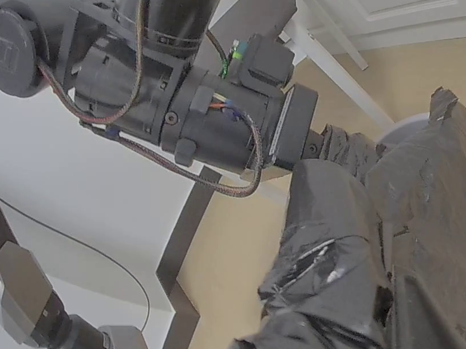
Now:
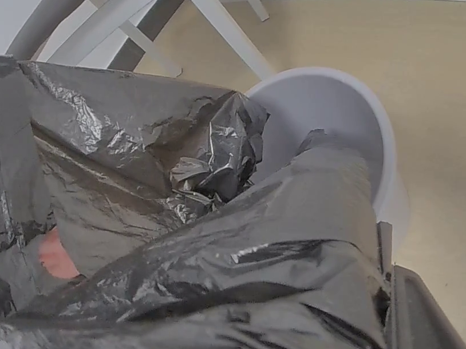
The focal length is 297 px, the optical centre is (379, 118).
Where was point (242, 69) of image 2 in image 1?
[358, 114]
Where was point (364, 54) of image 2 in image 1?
[460, 90]
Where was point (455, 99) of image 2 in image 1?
out of view
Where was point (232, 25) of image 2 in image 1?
[352, 82]
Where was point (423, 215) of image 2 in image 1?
out of view
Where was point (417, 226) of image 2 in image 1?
out of view
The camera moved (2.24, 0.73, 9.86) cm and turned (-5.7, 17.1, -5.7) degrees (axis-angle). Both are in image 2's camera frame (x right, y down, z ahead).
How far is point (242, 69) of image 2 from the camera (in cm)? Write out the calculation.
In image 1: (358, 114)
Lens distortion: too large to triangulate
Depth by eye ≈ 73.2 cm
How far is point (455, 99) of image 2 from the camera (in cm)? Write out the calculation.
In image 1: out of view, so can't triangulate
Depth by eye ≈ 54.1 cm
